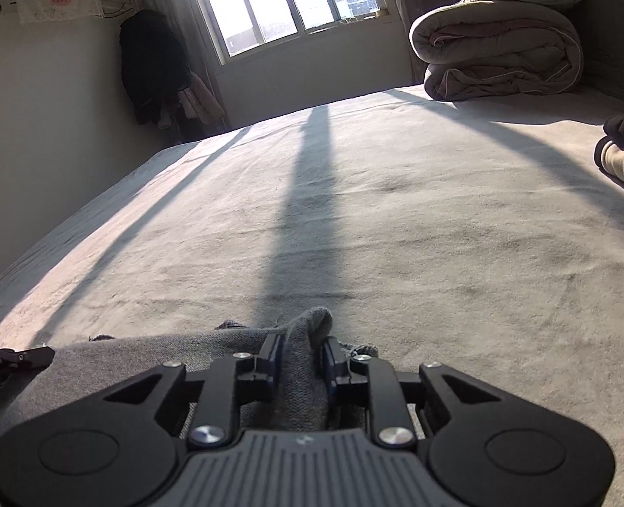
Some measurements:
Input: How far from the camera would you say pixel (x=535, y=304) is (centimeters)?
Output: Somewhere near 15.0 cm.
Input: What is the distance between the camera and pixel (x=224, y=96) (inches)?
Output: The depth is 90.5 in.
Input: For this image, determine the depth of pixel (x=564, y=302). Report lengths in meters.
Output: Pixel (x=564, y=302) sits about 0.141 m away.
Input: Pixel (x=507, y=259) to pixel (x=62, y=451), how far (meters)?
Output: ~0.238 m
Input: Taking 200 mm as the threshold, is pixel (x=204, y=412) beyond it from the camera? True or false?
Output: false
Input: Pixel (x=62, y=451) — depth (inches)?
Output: Estimated at 1.6 in.
